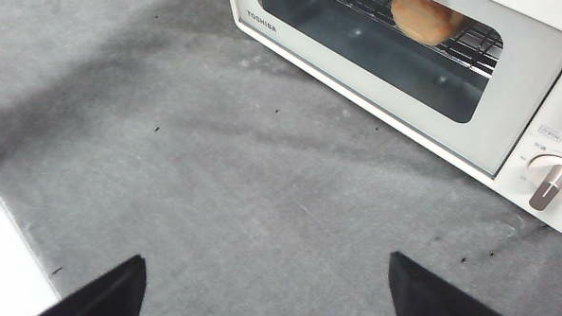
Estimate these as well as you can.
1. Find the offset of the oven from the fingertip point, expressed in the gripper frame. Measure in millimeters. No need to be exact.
right 183 mm, up 4 mm and forward 300 mm
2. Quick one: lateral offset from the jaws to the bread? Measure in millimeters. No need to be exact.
right 112 mm
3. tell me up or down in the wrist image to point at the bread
up
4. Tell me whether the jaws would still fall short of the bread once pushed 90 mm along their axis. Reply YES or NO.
YES
